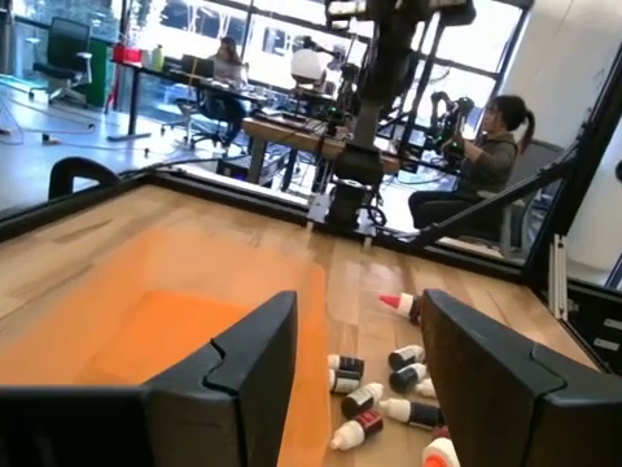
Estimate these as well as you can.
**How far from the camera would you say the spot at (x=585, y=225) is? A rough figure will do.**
335 centimeters

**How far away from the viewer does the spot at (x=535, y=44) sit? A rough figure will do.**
344 centimeters

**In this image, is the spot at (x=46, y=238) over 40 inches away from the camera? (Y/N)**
N

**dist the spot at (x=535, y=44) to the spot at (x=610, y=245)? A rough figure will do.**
175 centimeters

